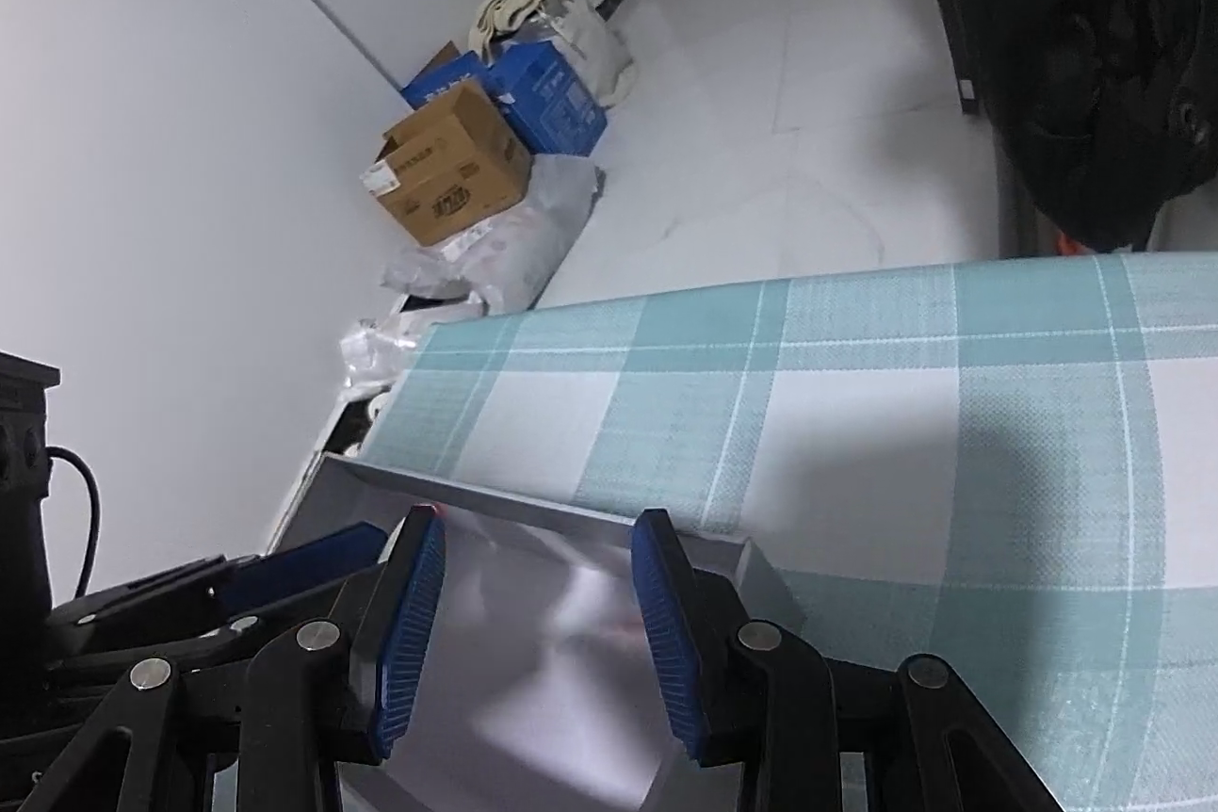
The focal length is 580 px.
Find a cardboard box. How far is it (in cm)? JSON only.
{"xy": [453, 162], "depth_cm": 102.5}
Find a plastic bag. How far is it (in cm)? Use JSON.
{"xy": [500, 260], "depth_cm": 102.2}
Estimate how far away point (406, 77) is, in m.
1.243
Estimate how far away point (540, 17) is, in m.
1.174
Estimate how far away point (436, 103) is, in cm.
106.2
